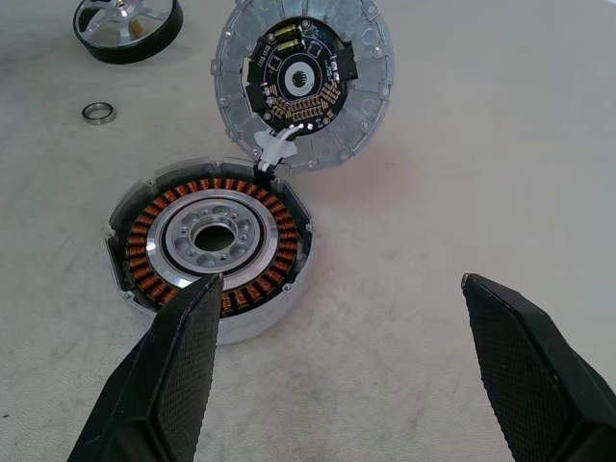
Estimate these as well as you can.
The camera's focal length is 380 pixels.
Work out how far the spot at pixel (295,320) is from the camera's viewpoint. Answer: roughly 166mm
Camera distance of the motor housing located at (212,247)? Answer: roughly 168mm
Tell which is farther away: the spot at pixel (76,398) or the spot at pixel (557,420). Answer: the spot at pixel (76,398)
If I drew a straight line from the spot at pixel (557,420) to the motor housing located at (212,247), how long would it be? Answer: roughly 136mm
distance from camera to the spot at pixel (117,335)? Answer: roughly 155mm
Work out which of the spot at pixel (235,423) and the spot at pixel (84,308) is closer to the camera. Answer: the spot at pixel (235,423)
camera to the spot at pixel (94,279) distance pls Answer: roughly 170mm
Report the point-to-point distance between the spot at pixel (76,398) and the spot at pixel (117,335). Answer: roughly 26mm
